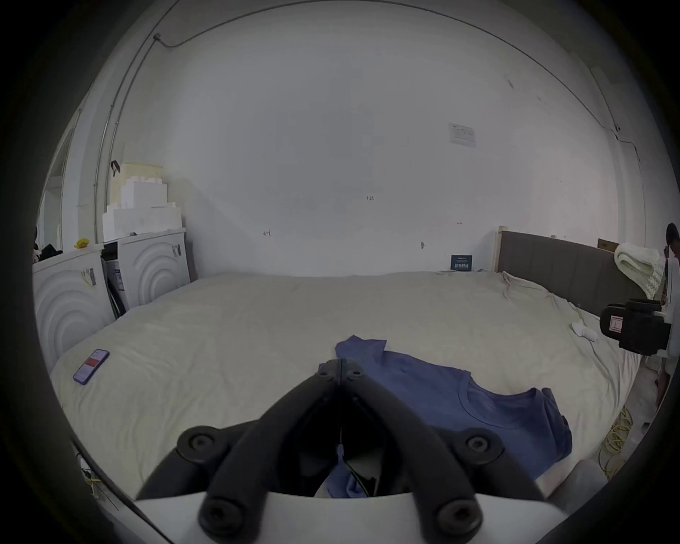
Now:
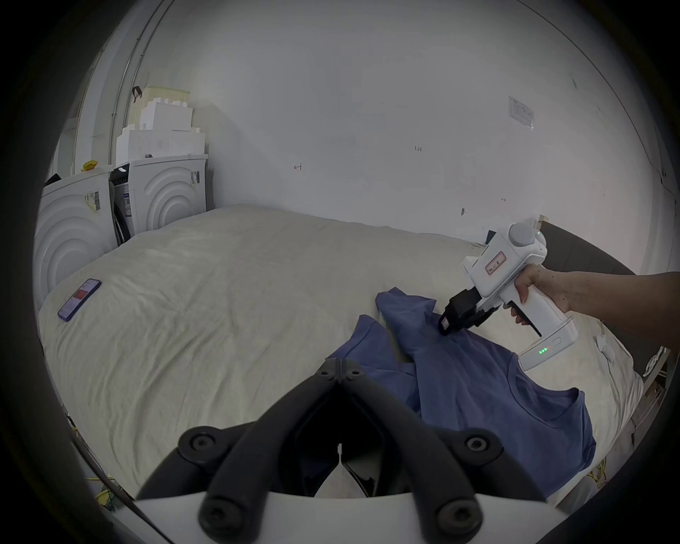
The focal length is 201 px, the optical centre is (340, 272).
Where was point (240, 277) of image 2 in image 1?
[227, 344]
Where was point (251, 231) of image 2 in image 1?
[232, 301]
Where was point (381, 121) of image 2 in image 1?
[334, 179]
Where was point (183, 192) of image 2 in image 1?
[167, 265]
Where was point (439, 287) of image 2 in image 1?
[397, 323]
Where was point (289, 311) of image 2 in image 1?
[267, 367]
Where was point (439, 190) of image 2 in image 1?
[396, 230]
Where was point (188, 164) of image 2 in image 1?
[169, 238]
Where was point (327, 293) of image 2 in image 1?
[296, 349]
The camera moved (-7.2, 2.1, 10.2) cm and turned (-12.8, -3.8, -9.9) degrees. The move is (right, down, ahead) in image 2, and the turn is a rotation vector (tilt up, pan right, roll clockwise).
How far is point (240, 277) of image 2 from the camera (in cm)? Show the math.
In image 1: (227, 344)
Lens distortion: too large to triangulate
Estimated depth: about 40.6 cm
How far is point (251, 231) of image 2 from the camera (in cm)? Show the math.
In image 1: (232, 301)
Lens distortion: too large to triangulate
Estimated depth: about 67.5 cm
